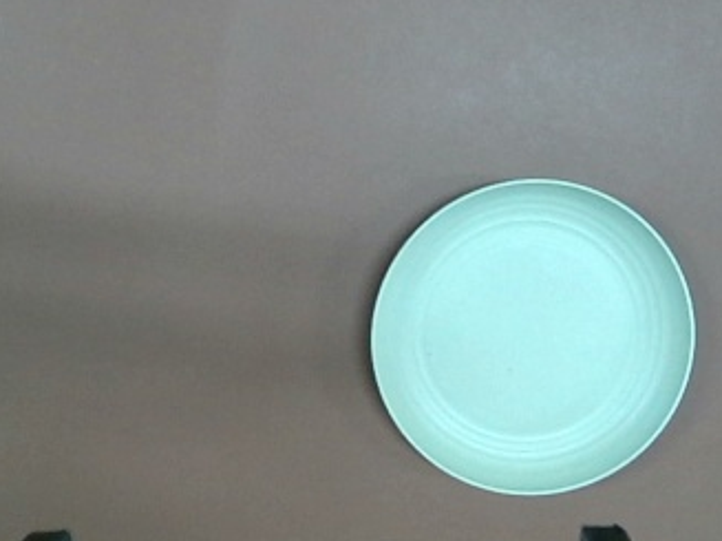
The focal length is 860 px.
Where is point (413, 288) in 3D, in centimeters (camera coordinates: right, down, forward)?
(3.7, 1.2, 60.0)

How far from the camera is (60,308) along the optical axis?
62.7 cm

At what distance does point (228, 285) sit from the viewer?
61.9 centimetres

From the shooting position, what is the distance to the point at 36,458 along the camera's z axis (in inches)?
25.45

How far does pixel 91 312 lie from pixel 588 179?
1.210 feet

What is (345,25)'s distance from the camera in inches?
23.11

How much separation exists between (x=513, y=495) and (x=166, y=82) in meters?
0.390

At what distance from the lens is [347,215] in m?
0.607

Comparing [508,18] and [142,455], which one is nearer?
[508,18]

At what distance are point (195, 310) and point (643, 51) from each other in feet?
1.200

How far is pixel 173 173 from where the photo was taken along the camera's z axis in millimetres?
608

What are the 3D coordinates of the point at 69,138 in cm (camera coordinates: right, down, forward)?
(-20.6, -9.4, 60.7)

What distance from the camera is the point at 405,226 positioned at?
60.7 cm

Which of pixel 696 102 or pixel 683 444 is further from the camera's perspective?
pixel 683 444

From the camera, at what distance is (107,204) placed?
61.4cm

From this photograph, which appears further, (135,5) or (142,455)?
(142,455)

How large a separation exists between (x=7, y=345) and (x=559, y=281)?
0.403m

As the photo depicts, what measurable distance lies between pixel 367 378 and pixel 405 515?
108 mm

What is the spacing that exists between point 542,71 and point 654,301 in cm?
17.9

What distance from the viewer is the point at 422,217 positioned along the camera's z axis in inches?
23.83

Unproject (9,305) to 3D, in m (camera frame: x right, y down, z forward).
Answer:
(-0.255, 0.025, 0.629)
